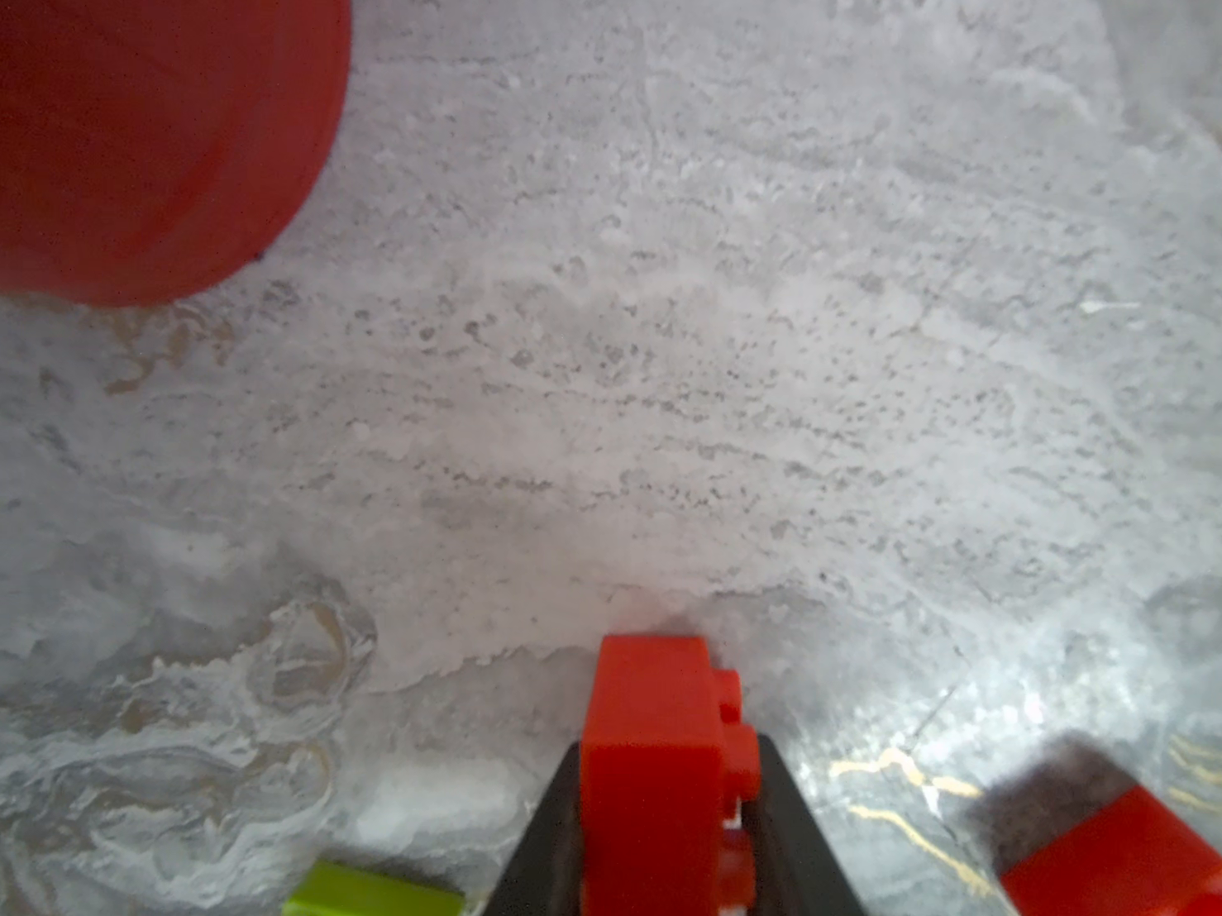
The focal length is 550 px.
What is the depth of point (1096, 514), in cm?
9.8
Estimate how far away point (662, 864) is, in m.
0.07
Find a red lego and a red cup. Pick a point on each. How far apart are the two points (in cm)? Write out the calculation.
Red lego: pixel (670, 758), depth ≈ 7.2 cm
Red cup: pixel (118, 83), depth ≈ 6.6 cm
Offset across the image ≈ 10.3 cm
Depth offset = 7.2 - 6.6 = 0.6 cm
Straight-line distance = sqrt(offset across the image^2 + depth offset^2) = sqrt(10.3^2 + 0.6^2) = 10.3 cm
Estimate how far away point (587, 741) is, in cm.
7.3
